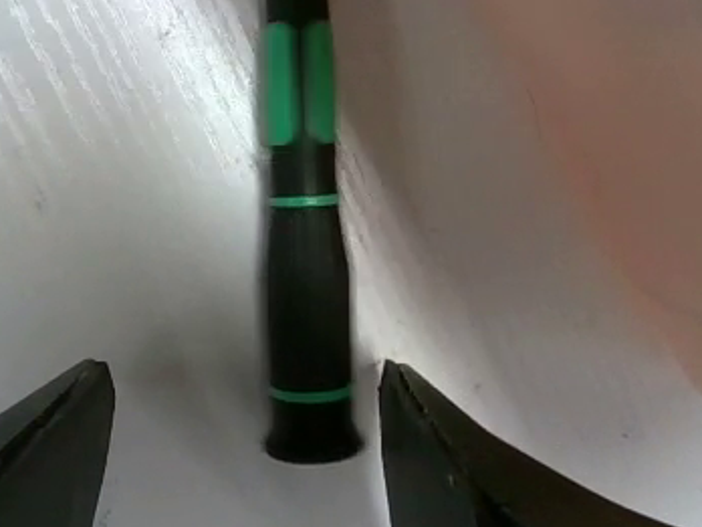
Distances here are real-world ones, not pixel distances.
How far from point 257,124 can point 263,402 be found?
0.178 feet

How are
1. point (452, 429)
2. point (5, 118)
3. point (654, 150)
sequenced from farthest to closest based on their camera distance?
point (654, 150)
point (5, 118)
point (452, 429)

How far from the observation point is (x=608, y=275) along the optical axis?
0.165 meters

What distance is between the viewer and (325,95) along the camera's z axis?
14.3 cm

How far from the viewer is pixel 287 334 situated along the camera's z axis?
150 mm

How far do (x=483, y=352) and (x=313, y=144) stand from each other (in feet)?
0.181

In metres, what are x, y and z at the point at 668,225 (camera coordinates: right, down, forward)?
(0.063, -0.007, 0.164)

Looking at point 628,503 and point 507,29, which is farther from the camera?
point 628,503

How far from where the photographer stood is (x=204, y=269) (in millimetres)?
149

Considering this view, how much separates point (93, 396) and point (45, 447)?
0.028 metres

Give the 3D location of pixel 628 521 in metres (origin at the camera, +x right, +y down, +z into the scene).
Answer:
(0.028, 0.026, 0.081)

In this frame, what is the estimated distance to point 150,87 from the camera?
5.58 inches

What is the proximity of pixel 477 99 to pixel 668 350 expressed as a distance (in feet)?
0.220

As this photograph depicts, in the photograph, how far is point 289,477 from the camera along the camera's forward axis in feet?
0.525

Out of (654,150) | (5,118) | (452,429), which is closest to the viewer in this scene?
(452,429)

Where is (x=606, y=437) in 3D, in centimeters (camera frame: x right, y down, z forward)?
(5.4, 3.7, 17.2)

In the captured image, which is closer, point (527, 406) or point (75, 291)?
point (75, 291)

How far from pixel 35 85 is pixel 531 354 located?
109mm

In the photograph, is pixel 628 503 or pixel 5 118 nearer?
pixel 5 118

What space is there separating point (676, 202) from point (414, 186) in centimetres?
5.3

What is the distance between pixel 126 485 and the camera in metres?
0.154

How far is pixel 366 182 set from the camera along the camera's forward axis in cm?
15.2

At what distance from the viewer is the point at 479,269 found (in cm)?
15.9
